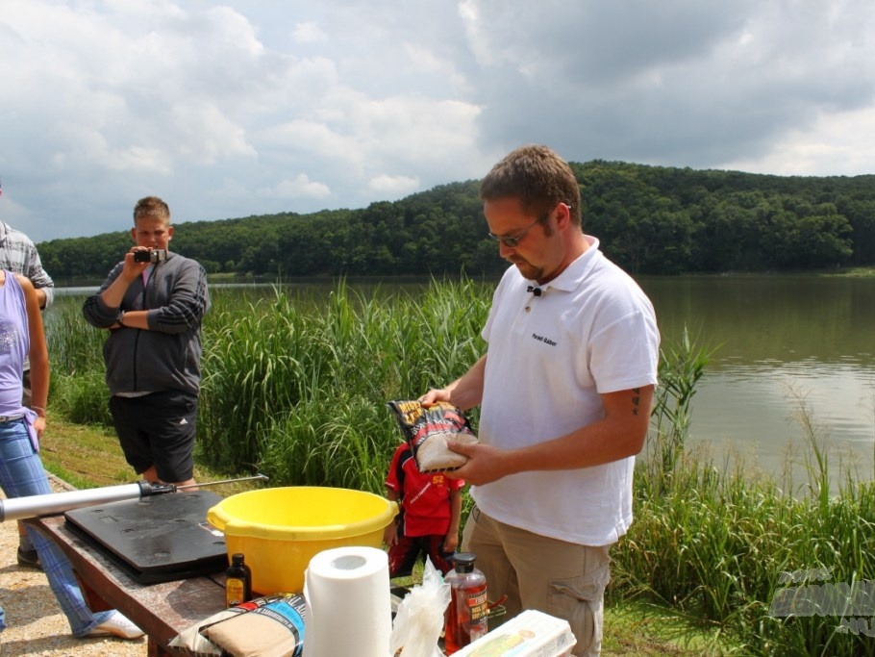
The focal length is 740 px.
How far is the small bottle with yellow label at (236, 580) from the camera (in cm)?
162.9
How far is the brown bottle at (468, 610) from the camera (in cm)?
157.0
